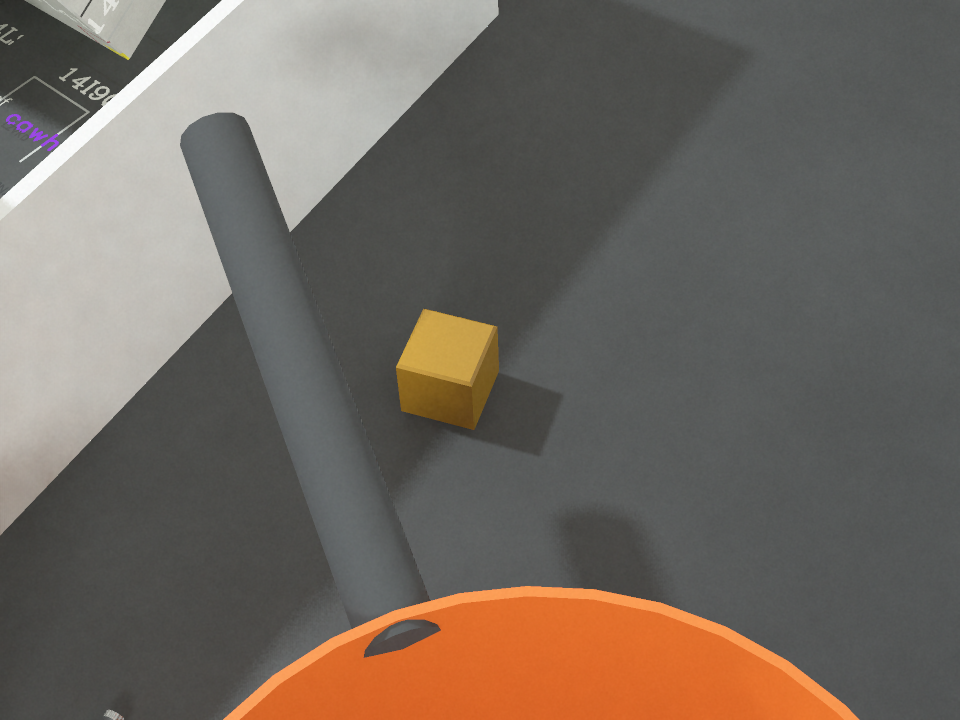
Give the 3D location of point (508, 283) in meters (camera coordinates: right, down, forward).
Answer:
(0.011, -0.030, 0.627)

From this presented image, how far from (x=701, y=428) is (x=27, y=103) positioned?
1.017 feet

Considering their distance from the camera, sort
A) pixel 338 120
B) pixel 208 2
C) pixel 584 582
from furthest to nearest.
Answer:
1. pixel 208 2
2. pixel 338 120
3. pixel 584 582

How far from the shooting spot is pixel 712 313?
61.4cm

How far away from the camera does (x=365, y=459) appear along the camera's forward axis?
0.432m

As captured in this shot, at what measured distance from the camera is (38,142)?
65.0 centimetres

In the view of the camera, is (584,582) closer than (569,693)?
No

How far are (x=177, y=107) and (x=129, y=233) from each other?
4.7 centimetres

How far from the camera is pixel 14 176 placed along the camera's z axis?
63.8 centimetres

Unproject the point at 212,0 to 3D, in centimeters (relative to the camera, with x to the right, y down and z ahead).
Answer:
(-11.7, -15.7, 70.1)

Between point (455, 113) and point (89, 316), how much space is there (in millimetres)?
204

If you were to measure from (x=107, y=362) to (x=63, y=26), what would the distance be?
7.61 inches

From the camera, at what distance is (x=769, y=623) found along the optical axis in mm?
532

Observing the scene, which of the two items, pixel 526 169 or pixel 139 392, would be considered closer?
pixel 139 392

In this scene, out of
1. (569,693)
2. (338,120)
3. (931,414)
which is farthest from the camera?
(338,120)

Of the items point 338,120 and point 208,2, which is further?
point 208,2

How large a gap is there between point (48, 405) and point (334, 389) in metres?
0.158

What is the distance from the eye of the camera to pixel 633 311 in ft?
2.022

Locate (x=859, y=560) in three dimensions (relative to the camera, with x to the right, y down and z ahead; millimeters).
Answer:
(130, 68, 546)

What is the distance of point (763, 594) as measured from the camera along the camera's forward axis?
0.539 metres

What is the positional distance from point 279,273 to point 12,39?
29.7cm

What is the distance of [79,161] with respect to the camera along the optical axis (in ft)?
1.682

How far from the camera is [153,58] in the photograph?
0.679m
